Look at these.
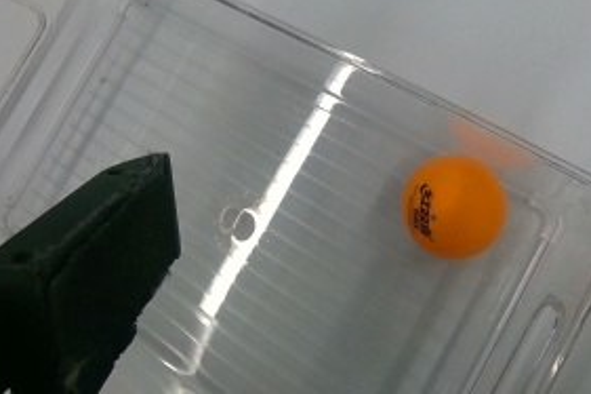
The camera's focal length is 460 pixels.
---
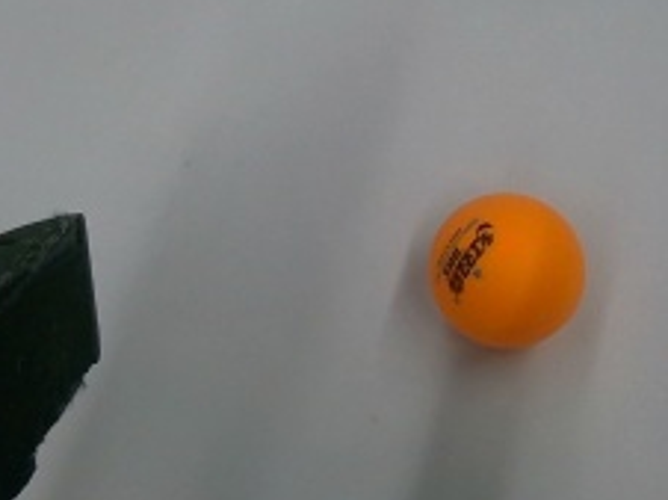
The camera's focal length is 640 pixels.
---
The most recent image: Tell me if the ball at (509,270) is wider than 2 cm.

yes

